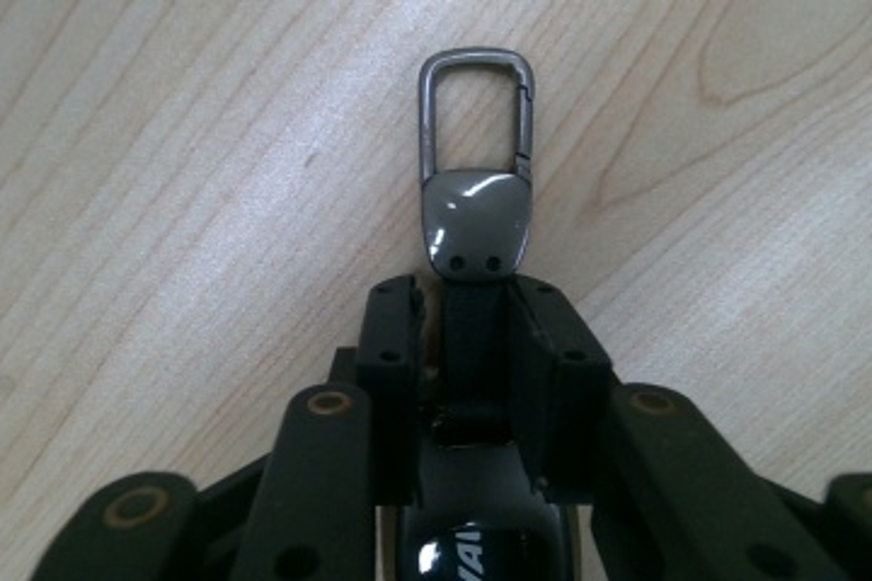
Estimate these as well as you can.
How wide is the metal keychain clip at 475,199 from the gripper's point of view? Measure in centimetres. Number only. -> 2.0
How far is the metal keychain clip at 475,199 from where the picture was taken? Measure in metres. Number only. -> 0.085
